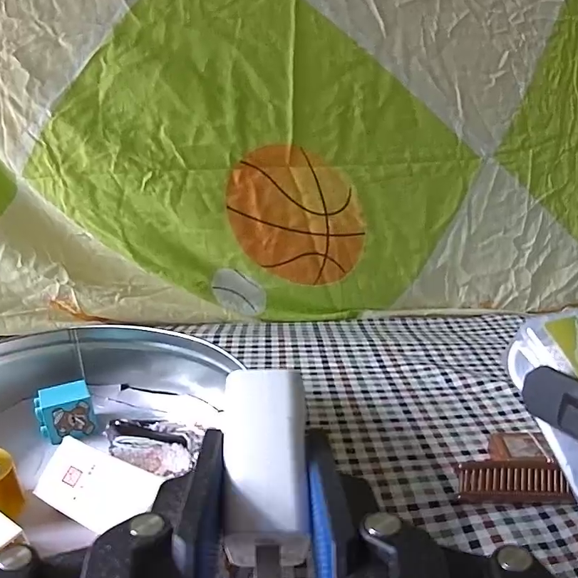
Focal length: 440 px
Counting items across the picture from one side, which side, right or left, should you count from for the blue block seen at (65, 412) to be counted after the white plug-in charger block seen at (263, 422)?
Right.

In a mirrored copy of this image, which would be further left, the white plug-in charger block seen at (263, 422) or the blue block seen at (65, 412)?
The white plug-in charger block.

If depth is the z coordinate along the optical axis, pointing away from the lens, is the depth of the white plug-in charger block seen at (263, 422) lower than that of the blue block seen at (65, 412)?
Yes.

